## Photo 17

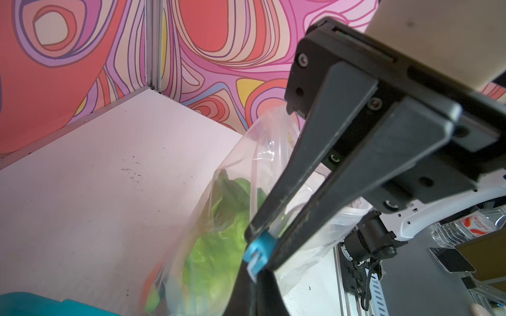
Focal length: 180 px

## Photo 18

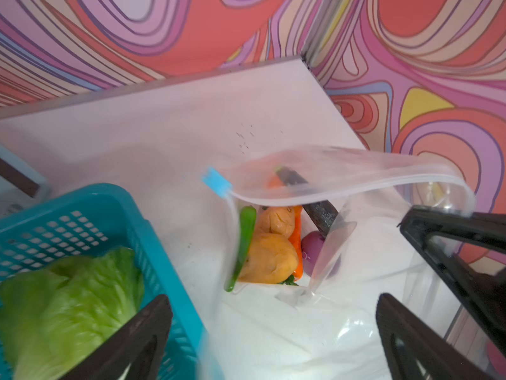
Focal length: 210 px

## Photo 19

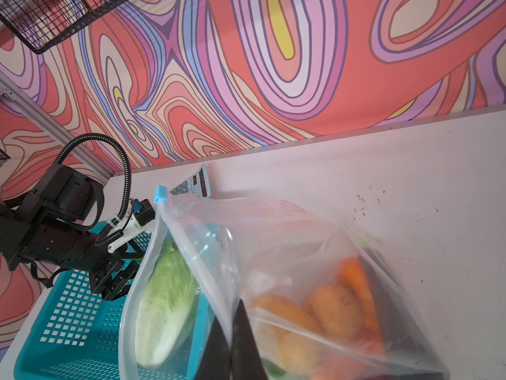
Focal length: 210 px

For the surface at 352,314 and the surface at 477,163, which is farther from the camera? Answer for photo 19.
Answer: The surface at 477,163 is farther.
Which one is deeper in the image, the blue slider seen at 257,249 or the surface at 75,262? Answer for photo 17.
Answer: The more distant is the surface at 75,262.
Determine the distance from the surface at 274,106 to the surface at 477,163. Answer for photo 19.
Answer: Roughly 14.4 inches.
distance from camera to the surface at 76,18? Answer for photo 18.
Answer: Close to 13.4 inches.
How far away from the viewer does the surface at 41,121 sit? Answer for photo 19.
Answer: The depth is 23.8 inches.
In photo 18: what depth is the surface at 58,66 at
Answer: Approximately 14.9 inches.
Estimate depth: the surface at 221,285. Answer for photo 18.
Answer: Maybe 13.4 inches.
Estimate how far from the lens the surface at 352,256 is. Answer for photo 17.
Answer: Approximately 16.7 inches.
